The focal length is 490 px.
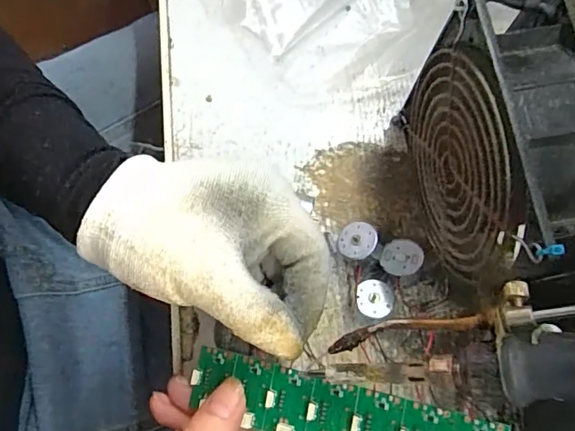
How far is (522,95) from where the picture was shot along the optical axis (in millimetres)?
193

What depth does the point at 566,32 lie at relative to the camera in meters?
0.207

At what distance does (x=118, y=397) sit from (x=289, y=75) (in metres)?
0.283

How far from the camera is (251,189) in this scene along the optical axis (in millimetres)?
217

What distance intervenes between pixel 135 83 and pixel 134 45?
0.041 m

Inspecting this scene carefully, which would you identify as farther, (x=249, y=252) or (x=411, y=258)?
(x=411, y=258)

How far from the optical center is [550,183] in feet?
0.650

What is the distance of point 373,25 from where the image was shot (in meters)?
0.334

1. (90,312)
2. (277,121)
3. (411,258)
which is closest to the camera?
(411,258)

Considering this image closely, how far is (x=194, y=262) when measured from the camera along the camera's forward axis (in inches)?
8.07

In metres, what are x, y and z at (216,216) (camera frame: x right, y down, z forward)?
(-0.031, 0.001, 0.211)

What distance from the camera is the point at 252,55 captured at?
0.325 m

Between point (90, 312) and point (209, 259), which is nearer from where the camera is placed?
point (209, 259)

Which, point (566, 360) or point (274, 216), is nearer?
point (566, 360)

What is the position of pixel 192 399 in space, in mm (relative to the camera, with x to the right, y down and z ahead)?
(-46, 90, 234)

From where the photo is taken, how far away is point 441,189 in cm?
26.2

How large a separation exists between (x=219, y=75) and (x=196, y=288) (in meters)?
0.170

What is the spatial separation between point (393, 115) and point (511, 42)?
0.117 metres

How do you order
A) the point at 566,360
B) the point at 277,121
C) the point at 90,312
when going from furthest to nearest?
the point at 90,312 → the point at 277,121 → the point at 566,360

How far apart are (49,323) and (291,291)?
0.241 metres

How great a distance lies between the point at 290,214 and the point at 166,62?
0.543ft

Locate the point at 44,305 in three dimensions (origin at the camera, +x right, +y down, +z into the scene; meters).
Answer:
(-0.189, 0.070, 0.372)

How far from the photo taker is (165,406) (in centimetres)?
23.7
